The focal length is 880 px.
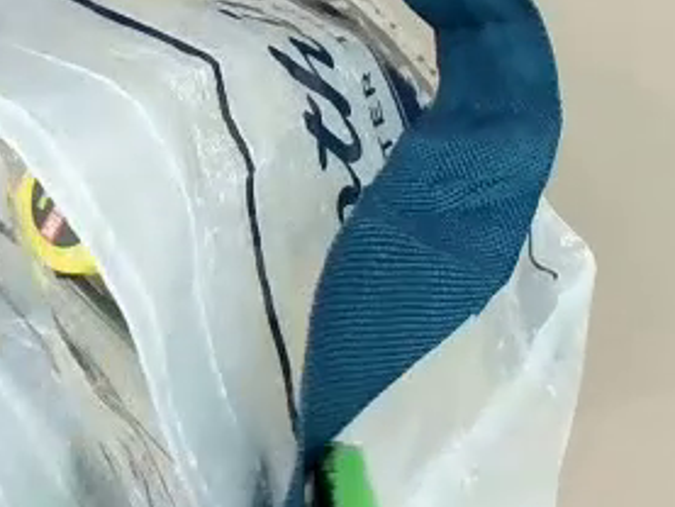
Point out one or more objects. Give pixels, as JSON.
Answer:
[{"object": "strap", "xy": [452, 147]}, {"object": "bag", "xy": [159, 191]}, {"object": "yellow pack", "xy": [59, 227]}]

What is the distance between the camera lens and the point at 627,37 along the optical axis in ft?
1.21

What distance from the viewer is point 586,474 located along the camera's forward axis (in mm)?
402

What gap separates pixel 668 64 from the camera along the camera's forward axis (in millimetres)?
370

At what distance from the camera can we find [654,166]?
378mm

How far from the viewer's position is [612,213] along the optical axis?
381mm

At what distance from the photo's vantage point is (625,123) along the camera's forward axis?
37.5 centimetres
